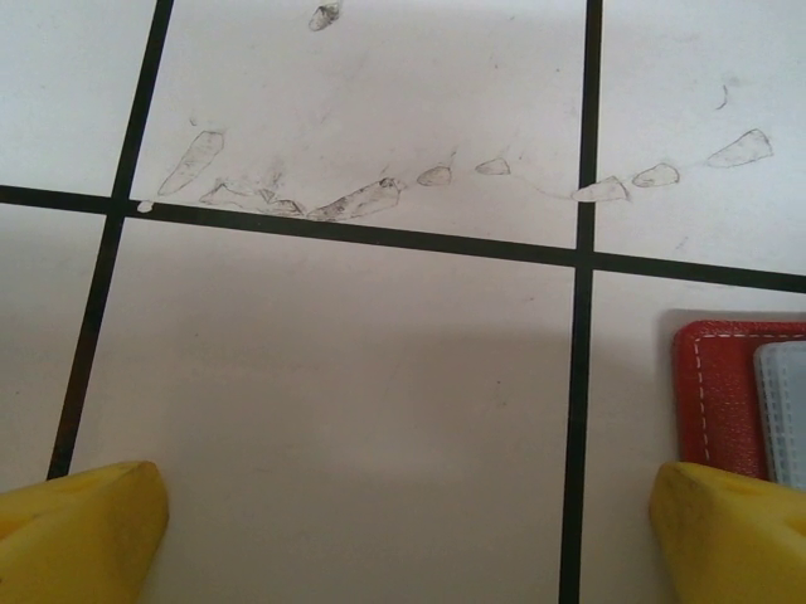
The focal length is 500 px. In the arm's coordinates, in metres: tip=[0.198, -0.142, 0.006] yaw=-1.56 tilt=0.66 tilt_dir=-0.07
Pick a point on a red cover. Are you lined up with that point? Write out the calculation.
Red cover: pixel (720, 434)
Spot straight below the gripper: (407, 484)
Offset right in the image ≈ 0.061 m
Offset up in the image ≈ 0.009 m
Image right, in the arm's axes = (cos(yaw), sin(yaw)) = (cos(-1.56), sin(-1.56)) = (0.011, -1.000)
Image up, in the arm's axes = (-sin(yaw), cos(yaw)) = (1.000, 0.011)
Move = offset right × image right + offset up × image up = 0.061 × (0.011, -1.000) + 0.009 × (1.000, 0.011) = (0.010, -0.061) m
New position = tip + move = (0.198, -0.142) + (0.010, -0.061) = (0.208, -0.203) m
Distance to move = √(0.010² + (-0.061)²) = 0.062 m
Lined up (within 0.02 m)? 0.062 ≥ 0.02, so no
